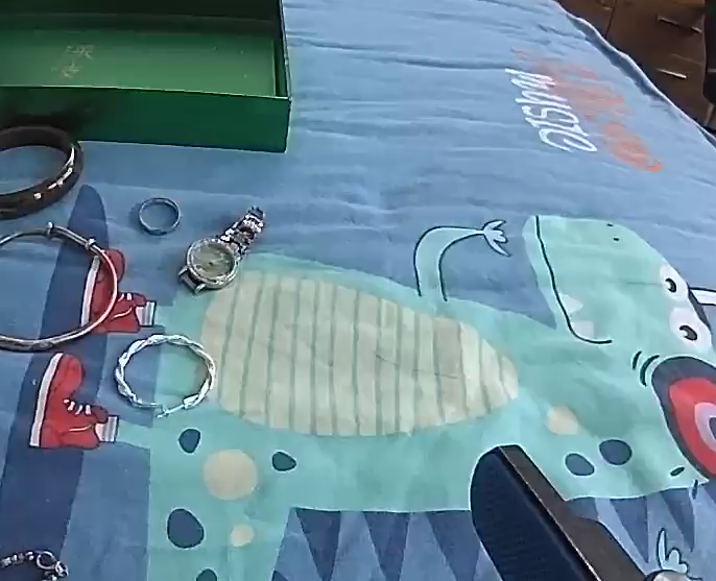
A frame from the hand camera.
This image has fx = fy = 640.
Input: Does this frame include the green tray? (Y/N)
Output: Y
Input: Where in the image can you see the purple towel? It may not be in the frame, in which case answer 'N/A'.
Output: N/A
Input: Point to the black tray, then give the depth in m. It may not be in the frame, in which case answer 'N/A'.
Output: N/A
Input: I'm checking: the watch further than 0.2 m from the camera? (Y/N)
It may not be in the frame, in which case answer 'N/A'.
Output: Y
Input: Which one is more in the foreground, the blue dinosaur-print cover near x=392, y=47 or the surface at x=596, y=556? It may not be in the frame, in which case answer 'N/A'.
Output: the surface at x=596, y=556
